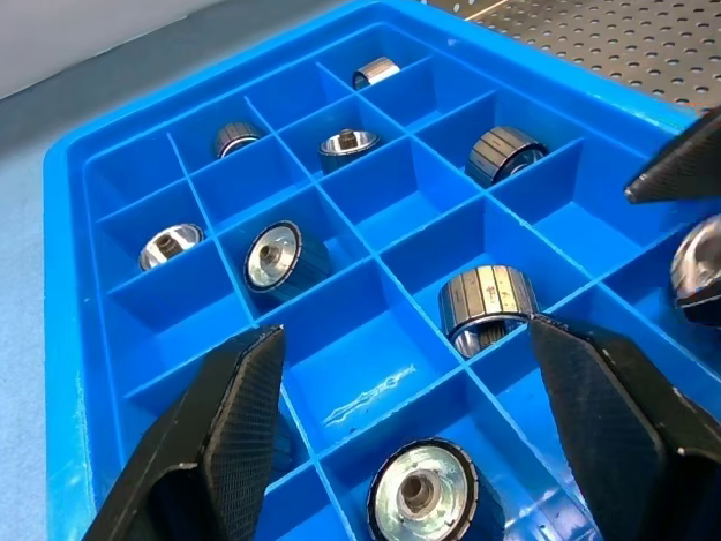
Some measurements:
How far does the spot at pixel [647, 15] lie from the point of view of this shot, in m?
0.314 m.

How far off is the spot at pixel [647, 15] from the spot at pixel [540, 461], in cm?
33.7 cm.

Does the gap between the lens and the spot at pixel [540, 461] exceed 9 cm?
Yes.

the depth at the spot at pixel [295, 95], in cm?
28.0 cm.

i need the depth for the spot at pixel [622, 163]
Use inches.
6.8 in.

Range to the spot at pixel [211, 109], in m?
0.262 m.

